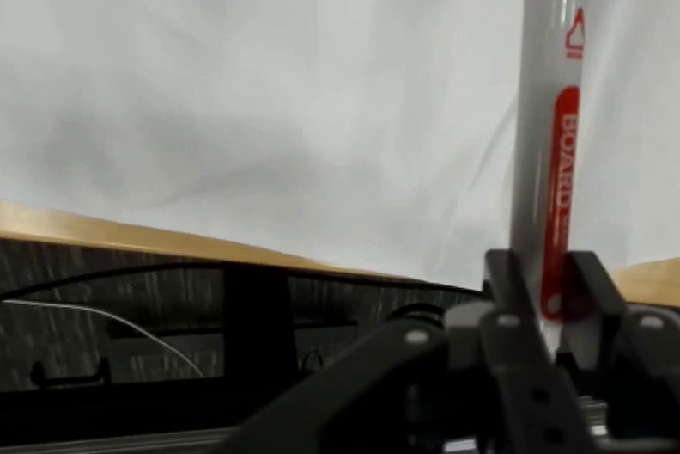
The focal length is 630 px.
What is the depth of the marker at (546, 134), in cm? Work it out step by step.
Physical size: about 1.5 cm
Endpoints: (516, 133), (576, 136)
Size in the image = sqrt((576 - 516)^2 + (136 - 133)^2) = 60 px
Distance = focal length * physical size / size in the image = 630 * 1.5 / 60 = 15.8 cm
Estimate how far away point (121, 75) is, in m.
0.228
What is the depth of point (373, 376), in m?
0.106
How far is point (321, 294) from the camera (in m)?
1.289
